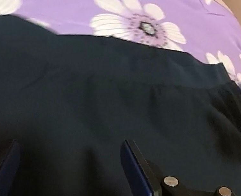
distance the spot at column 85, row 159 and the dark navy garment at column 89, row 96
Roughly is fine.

~6 cm

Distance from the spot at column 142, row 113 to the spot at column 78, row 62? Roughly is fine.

~9 cm

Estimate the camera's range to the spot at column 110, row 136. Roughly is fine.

~18 cm

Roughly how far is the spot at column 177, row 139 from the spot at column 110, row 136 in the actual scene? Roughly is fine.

~9 cm

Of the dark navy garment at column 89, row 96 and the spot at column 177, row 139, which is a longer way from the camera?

The spot at column 177, row 139

